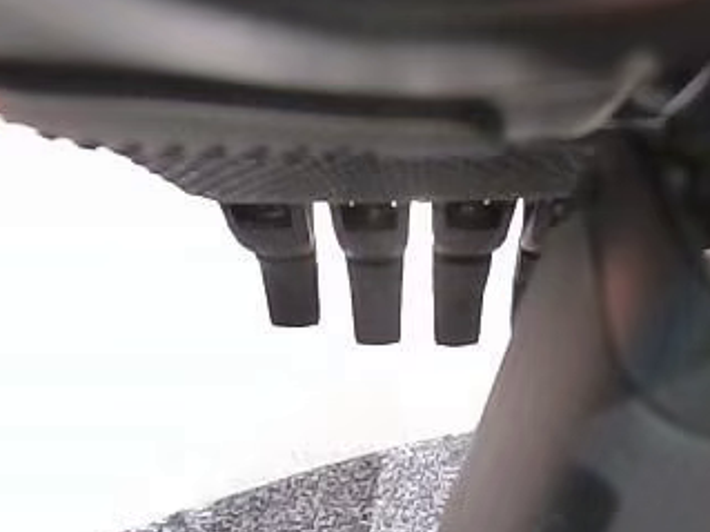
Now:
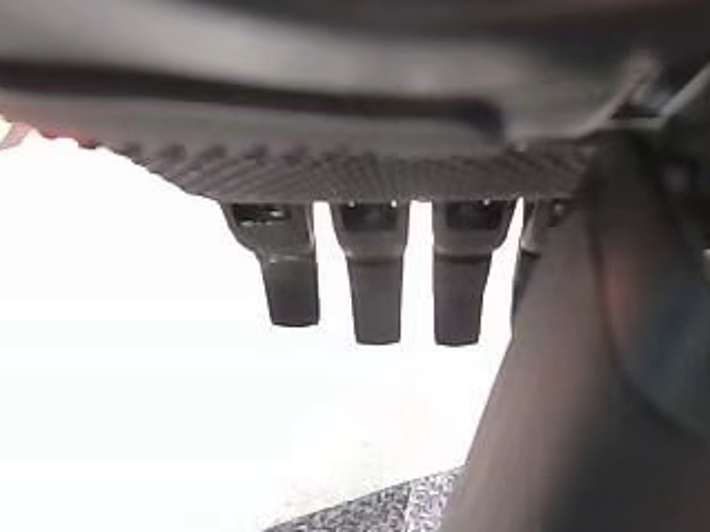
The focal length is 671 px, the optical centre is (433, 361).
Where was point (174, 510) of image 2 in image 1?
[70, 496]
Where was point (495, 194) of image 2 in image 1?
on the gripper
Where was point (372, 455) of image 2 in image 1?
[283, 440]
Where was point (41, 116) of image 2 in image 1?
on the gripper
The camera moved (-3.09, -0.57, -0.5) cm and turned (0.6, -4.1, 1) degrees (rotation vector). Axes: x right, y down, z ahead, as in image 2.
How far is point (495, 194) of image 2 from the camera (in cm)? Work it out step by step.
In image 1: it moves with the camera, so can't triangulate
Estimated depth ~ 8.6 cm
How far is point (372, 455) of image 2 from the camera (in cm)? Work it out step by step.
In image 1: (283, 440)
Lens distortion: small
Without the rotation = (283, 440) rotated by (-0.6, 4.1, -1) degrees = (334, 448)
Disparity in x = 334 - 372 = -38 px
Pixels from centre = 334 - 433 = -99 px
Depth = (focal length * move right - pixels from centre * move ahead) / disparity = (671 * (-3.09) - (-99) * (-0.5)) / (-38) = (-2073.39 - 49.5) / (-38) = -2122.89 / (-38) = 55.9 cm
